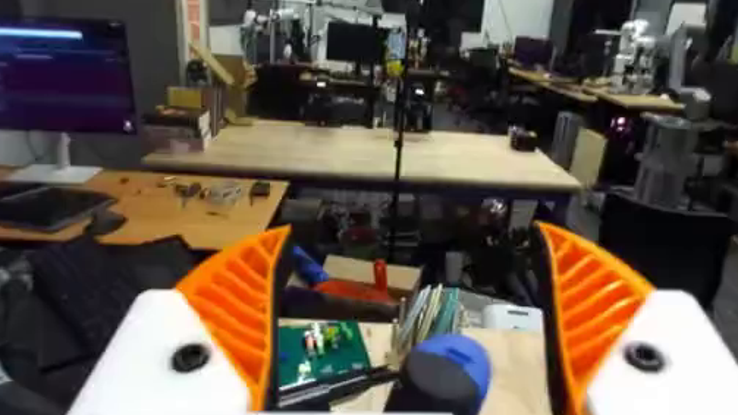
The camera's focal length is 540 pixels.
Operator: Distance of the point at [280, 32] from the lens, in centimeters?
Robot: About 485.6 centimeters.
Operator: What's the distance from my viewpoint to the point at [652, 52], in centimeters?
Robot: About 437.1 centimeters.
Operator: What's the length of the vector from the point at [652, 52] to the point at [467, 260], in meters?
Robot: About 3.001 meters.
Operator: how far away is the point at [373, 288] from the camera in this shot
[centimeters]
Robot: About 130.5 centimeters.
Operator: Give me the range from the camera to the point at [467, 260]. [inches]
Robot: About 104.7 inches.
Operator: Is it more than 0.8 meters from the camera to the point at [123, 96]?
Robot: Yes.
